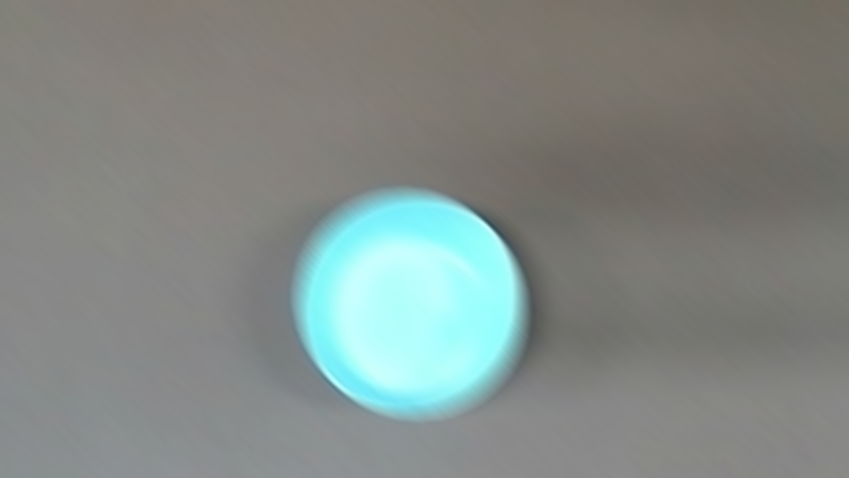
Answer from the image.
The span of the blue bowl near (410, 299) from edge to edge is 126 mm.
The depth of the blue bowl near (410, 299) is 602 mm.
